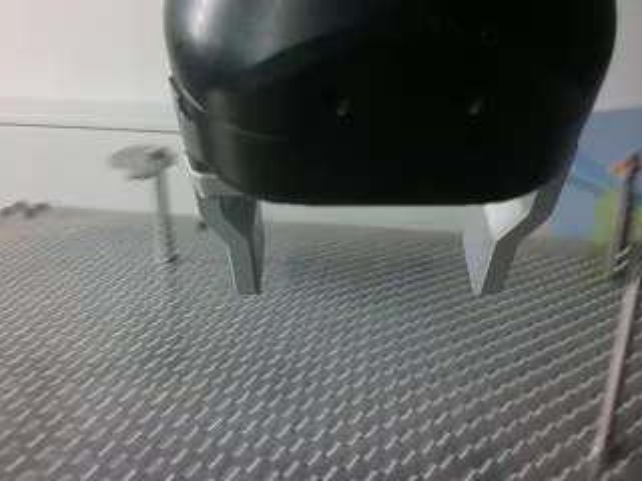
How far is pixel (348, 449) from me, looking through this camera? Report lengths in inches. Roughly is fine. 13 in
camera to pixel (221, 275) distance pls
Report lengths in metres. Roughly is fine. 0.57 m
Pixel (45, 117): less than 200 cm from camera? yes
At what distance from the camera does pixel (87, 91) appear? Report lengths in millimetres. 1446 mm
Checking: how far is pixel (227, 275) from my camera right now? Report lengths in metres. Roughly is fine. 0.57 m
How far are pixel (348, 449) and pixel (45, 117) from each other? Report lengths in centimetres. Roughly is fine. 111 cm
